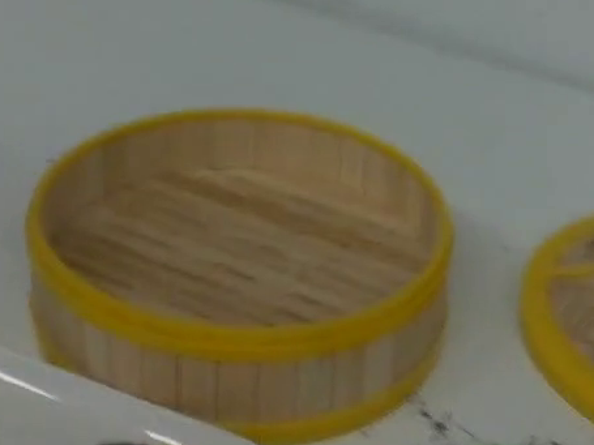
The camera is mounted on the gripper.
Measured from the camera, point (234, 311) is 60.7 centimeters away.
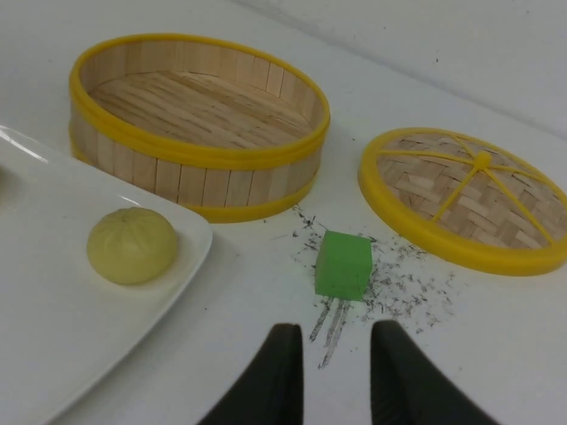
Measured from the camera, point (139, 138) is 41.1 centimeters away.
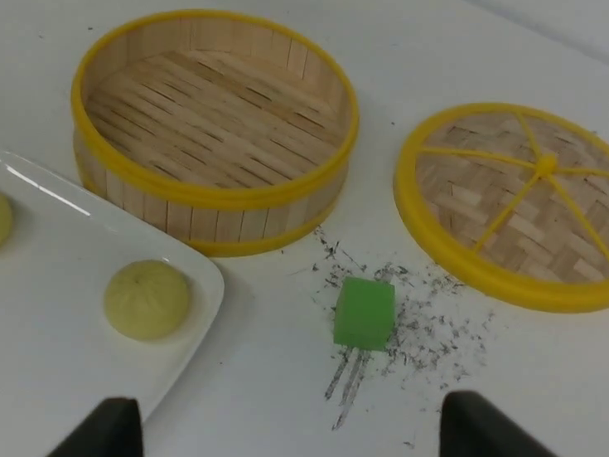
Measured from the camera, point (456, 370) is 52.2 centimeters away.
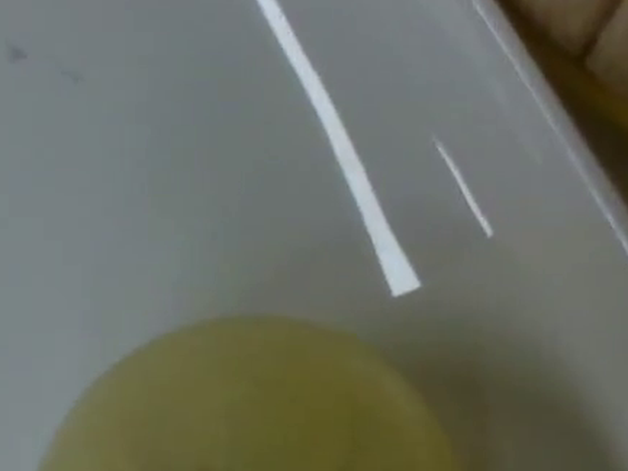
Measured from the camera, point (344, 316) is 15.2 centimeters away.
